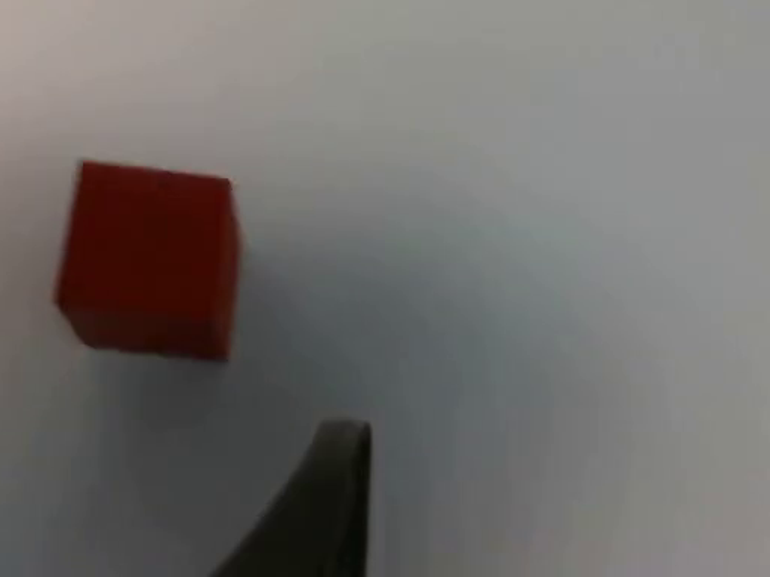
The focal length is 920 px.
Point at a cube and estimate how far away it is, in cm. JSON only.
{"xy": [148, 268], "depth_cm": 29.0}
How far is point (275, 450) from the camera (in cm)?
32.1
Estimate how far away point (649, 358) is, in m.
0.354
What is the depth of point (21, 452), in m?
0.310
